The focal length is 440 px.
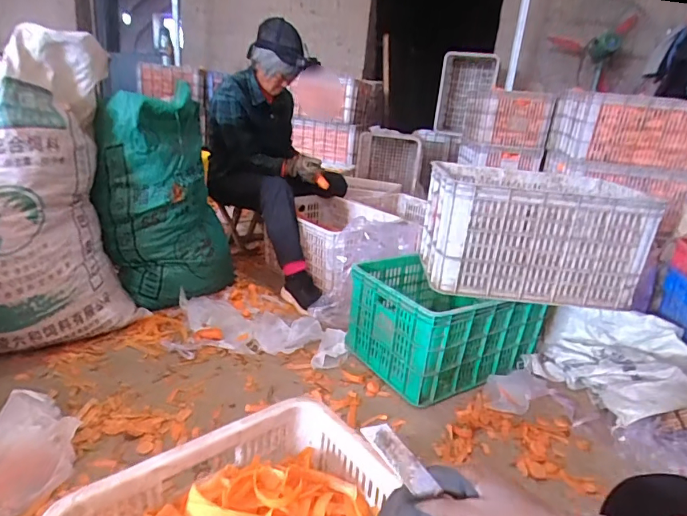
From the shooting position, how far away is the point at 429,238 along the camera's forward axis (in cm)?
126.3

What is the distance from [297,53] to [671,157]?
1.46 metres

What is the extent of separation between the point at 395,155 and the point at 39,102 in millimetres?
2027

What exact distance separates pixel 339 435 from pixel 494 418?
58.3 centimetres

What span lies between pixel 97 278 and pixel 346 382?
741mm

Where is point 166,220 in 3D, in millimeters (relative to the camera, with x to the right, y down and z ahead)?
(-536, -115, 1350)

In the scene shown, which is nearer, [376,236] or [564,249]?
[564,249]

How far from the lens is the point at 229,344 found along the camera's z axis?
124.9 cm

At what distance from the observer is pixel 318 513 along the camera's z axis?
560 mm

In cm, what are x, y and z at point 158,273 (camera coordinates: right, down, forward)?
(-57.3, 4.9, 137.7)

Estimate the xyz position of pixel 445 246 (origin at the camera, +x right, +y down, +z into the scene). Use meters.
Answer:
(0.248, -0.027, 1.078)

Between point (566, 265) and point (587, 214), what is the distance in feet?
0.42

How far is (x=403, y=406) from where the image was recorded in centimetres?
108.2

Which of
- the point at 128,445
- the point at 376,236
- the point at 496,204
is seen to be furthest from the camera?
the point at 376,236

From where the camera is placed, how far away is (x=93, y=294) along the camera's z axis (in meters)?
1.21

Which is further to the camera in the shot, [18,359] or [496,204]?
[18,359]

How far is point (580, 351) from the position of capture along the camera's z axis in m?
1.26

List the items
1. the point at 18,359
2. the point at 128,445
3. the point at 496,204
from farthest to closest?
the point at 18,359
the point at 496,204
the point at 128,445

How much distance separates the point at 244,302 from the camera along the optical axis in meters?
1.49

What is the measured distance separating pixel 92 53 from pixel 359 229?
86.9 centimetres

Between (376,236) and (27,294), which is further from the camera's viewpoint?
(376,236)

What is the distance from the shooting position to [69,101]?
3.730 feet

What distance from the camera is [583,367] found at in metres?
1.19
